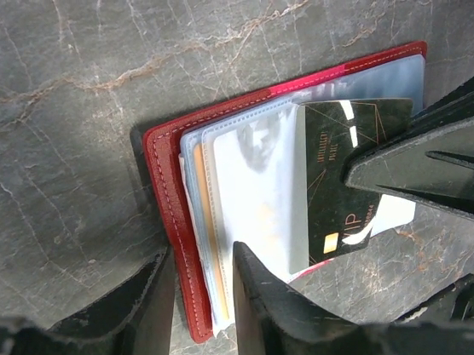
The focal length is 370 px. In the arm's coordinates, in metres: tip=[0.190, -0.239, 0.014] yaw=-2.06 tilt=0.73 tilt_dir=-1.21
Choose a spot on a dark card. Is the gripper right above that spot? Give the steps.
Dark card: pixel (338, 168)
Going straight down, the gripper lands at: (202, 251)
Gap right in the image: about 0.071 m
Gap up in the image: about 0.026 m
Image right, in the arm's axes = (cos(yaw), sin(yaw)) = (cos(-2.06), sin(-2.06)) = (-0.470, -0.883)
Image up, in the arm's axes = (-sin(yaw), cos(yaw)) = (0.883, -0.470)
Move = gap right * image right + gap up * image up = 0.071 * (-0.470, -0.883) + 0.026 * (0.883, -0.470) = (-0.010, -0.075) m
New position = tip + move = (0.190, -0.239) + (-0.010, -0.075) = (0.180, -0.314) m
Distance to move = sqrt((-0.010)^2 + (-0.075)^2) = 0.076 m
Lined up (within 0.02 m)? 0.076 >= 0.02, so no
